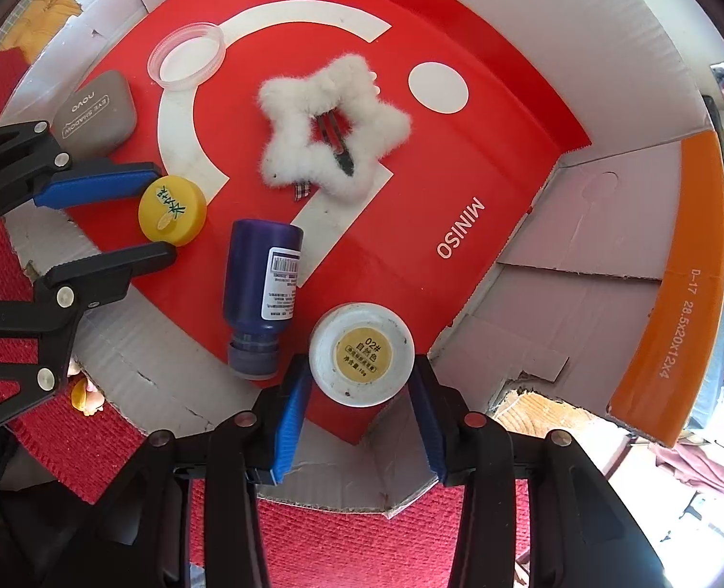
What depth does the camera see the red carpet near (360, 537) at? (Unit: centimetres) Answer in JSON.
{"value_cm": 14.3}
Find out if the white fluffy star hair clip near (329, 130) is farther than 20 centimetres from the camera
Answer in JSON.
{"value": false}
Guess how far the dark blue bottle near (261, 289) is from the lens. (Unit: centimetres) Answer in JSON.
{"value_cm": 9.3}
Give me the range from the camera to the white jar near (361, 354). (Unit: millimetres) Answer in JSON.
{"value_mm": 86}
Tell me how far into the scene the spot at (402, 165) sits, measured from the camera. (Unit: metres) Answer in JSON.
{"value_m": 0.113}
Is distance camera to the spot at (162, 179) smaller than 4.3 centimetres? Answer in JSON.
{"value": false}
